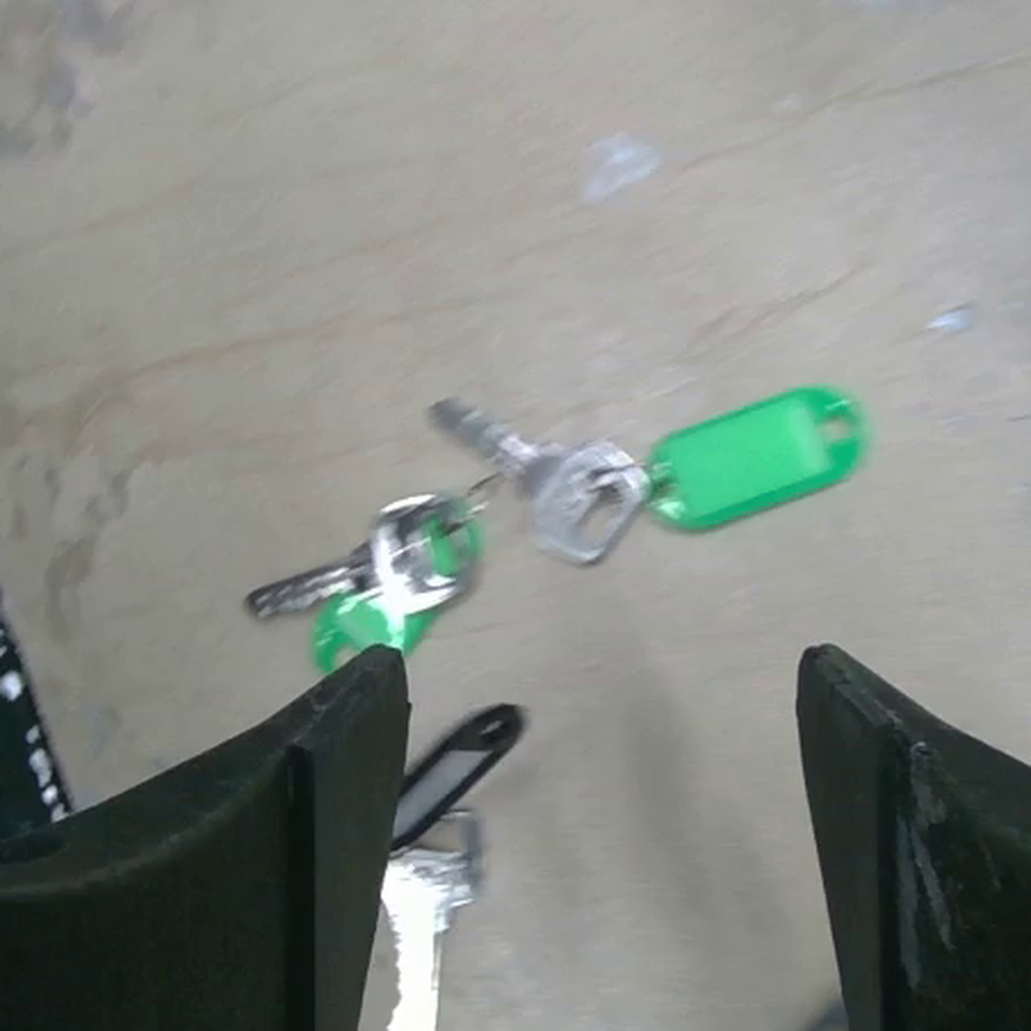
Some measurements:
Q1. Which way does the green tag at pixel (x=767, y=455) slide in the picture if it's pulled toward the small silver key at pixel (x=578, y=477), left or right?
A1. Left.

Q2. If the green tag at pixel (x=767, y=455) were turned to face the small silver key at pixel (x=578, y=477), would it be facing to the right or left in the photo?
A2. Left.

